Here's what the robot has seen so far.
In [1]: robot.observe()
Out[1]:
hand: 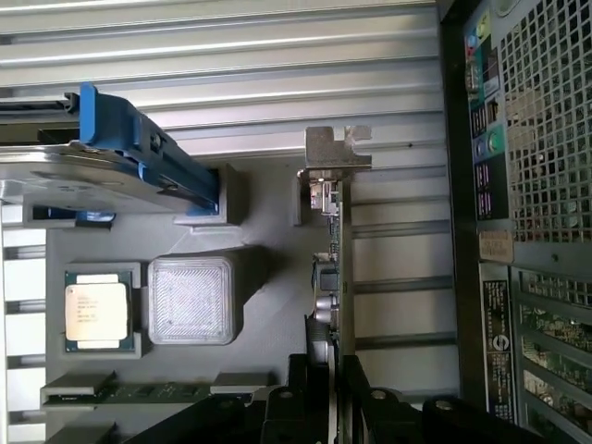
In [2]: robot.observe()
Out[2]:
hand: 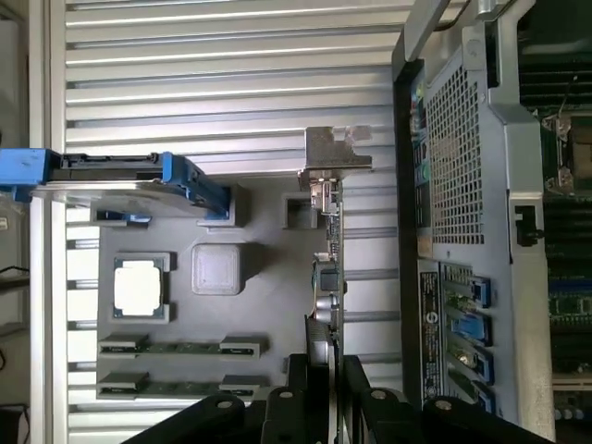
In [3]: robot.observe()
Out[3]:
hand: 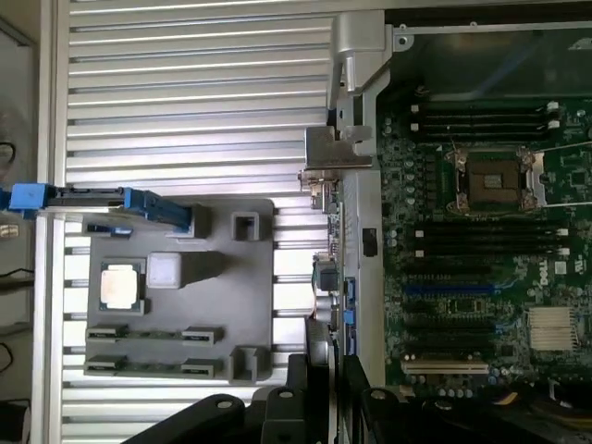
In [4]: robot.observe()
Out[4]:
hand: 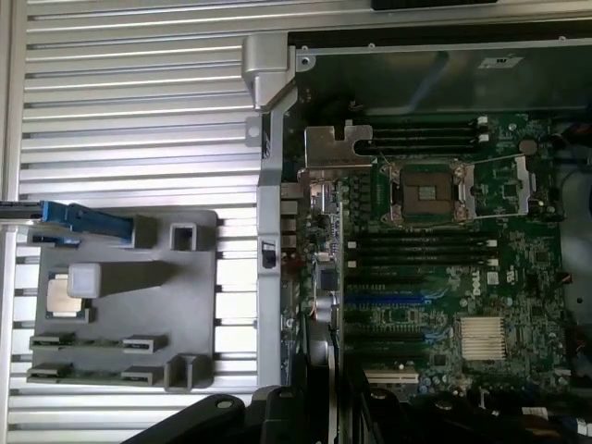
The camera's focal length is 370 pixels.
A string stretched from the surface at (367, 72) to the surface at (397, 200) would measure 0.15 m.
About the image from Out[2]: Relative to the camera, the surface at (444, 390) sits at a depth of 0.31 m.
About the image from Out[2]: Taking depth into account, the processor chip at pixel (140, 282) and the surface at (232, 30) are 0.26 m apart.
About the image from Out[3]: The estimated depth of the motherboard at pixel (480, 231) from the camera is 0.39 m.
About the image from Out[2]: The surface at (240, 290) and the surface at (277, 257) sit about 0.14 m from each other.
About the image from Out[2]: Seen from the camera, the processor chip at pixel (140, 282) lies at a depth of 0.32 m.
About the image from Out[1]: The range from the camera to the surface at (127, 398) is 0.23 m.
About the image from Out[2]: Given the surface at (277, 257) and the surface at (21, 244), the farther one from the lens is the surface at (21, 244).
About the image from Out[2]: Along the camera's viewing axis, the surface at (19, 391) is 1.14 m out.
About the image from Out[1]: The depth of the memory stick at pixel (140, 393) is 0.23 m.
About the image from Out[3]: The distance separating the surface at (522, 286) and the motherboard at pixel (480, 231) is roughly 0.07 m.
